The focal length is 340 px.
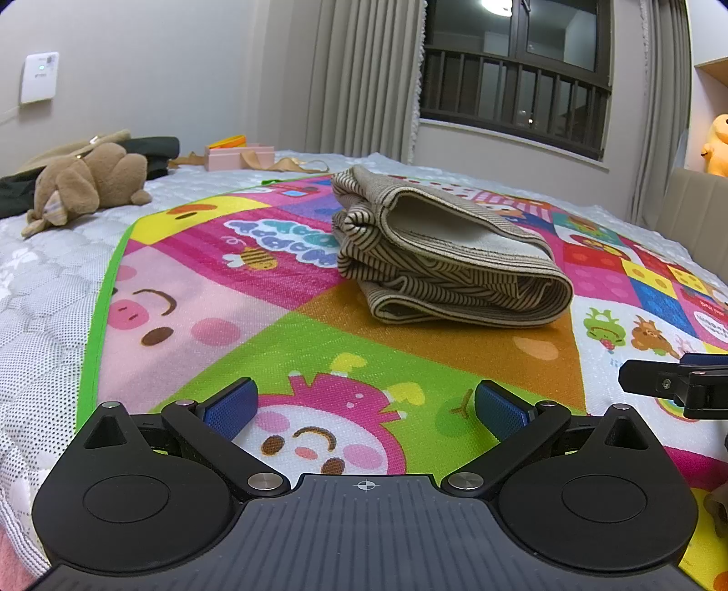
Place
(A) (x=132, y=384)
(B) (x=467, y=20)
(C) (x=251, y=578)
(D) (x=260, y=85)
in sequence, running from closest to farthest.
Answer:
(C) (x=251, y=578), (A) (x=132, y=384), (D) (x=260, y=85), (B) (x=467, y=20)

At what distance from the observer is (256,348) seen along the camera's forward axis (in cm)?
17.8

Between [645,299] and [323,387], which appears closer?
[323,387]

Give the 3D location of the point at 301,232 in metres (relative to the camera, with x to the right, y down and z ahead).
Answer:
(-0.069, -0.074, 0.360)

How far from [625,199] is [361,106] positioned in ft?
5.848

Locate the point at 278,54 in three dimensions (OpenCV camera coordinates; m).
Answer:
(-0.463, -1.320, 1.428)

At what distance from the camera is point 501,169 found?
6.160 ft

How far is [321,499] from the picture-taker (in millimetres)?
55

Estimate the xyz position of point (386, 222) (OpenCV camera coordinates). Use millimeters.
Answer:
(12, -42, 181)

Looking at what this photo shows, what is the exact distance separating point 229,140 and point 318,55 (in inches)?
55.85

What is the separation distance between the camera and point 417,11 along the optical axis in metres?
1.505

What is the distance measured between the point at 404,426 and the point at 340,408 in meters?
0.030

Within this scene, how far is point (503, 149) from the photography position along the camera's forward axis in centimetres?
182.6

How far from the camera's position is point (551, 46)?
4.806 feet

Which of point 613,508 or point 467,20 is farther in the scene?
point 467,20

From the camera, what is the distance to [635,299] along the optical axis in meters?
0.291

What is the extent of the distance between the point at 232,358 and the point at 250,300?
6.4 cm

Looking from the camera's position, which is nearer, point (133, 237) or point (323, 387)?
point (323, 387)

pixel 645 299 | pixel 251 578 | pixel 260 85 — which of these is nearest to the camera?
pixel 251 578

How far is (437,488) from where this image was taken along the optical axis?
0.059 m

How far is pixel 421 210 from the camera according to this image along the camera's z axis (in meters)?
0.189

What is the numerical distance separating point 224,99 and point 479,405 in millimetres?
1617

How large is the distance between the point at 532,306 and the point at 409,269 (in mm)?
93
